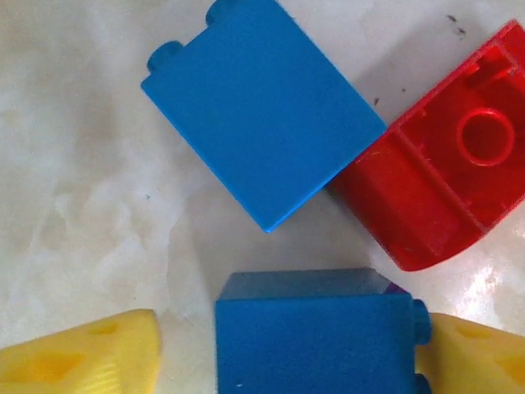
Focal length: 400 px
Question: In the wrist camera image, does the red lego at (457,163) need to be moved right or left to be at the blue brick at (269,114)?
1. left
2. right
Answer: 1

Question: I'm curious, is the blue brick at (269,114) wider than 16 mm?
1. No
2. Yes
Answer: 2

